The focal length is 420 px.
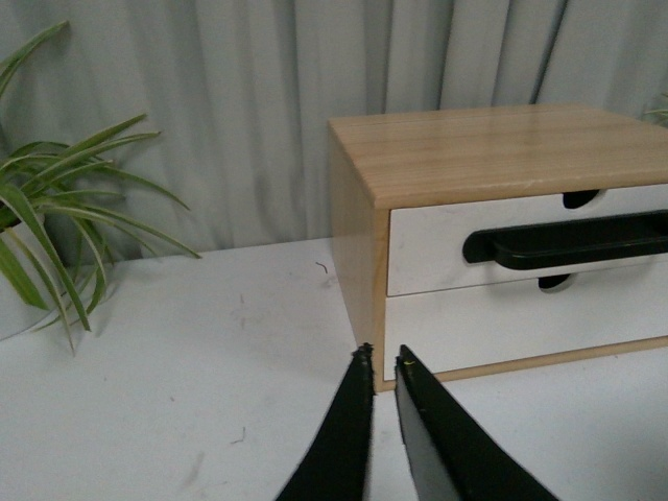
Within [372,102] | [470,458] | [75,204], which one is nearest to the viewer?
[470,458]

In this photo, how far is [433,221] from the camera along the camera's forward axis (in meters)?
0.31

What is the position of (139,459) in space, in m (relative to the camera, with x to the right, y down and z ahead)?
(-0.166, 0.173, 0.352)

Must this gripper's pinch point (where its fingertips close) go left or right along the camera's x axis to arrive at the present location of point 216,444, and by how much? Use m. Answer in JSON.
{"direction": "left", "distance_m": 0.112}

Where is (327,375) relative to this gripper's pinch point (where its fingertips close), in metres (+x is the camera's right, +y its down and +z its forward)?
(-0.016, 0.101, 0.328)

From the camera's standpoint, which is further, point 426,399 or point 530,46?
point 530,46

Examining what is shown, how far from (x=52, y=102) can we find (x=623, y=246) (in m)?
0.62

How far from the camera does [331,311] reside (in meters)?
0.52

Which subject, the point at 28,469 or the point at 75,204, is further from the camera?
the point at 75,204

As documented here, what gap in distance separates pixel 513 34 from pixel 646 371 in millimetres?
428

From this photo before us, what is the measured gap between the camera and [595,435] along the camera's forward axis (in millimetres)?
359

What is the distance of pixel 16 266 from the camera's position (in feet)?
1.37

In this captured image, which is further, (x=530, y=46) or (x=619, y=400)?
(x=530, y=46)

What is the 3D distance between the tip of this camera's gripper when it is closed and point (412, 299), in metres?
0.25

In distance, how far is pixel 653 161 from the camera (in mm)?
346

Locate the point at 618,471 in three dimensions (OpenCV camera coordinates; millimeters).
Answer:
(230, 173, 333)

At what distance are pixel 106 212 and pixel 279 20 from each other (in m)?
0.33

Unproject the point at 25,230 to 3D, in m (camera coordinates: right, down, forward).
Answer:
(-0.326, -0.028, 0.437)

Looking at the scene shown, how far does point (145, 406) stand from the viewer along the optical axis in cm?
40.2

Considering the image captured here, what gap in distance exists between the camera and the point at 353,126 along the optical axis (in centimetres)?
47.1

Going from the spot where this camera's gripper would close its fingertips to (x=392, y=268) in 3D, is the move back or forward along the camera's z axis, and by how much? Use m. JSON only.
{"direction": "forward", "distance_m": 0.227}

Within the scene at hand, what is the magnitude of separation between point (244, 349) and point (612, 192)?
0.38 metres

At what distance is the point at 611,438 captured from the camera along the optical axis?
1.170ft

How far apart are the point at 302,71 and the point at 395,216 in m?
0.32

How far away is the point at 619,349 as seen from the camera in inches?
16.99

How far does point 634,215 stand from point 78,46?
60.2 centimetres

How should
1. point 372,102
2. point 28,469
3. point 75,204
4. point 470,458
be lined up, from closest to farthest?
point 470,458 < point 28,469 < point 75,204 < point 372,102
